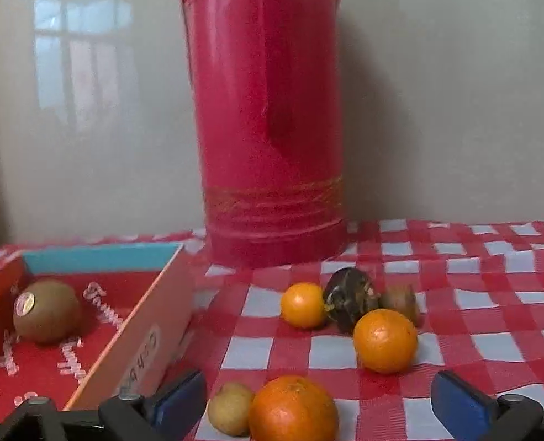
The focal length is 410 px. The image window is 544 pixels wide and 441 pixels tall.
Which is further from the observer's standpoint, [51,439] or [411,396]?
[411,396]

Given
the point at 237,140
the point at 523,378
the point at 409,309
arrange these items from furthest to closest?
the point at 237,140 > the point at 409,309 > the point at 523,378

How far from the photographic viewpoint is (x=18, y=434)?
7.4cm

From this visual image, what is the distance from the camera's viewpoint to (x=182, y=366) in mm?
250

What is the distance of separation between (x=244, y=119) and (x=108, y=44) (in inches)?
12.02

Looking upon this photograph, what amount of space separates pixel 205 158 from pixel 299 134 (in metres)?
0.09

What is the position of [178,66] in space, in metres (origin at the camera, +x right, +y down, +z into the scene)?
(-0.123, -0.201, 0.501)

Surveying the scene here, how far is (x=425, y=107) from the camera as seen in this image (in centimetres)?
46.5

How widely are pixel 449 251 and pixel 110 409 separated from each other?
1.219ft

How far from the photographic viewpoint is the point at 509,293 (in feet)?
0.97

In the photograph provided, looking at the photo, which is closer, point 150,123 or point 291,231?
point 291,231

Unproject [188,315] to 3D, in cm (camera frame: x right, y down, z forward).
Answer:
(-6.3, 7.0, 30.0)

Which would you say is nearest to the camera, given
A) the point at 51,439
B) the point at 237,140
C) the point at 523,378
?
the point at 51,439

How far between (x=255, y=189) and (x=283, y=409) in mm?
229

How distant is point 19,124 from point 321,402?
0.63 meters

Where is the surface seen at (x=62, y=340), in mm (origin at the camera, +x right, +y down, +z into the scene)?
(-168, 88, 287)

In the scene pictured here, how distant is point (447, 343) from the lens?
247 mm

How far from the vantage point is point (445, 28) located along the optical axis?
1.417ft

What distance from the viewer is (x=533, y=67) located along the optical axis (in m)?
0.42

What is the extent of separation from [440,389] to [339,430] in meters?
0.09

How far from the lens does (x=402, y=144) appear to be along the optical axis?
0.48m

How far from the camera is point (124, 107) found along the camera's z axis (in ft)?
1.73

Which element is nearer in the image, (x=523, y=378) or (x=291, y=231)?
(x=523, y=378)
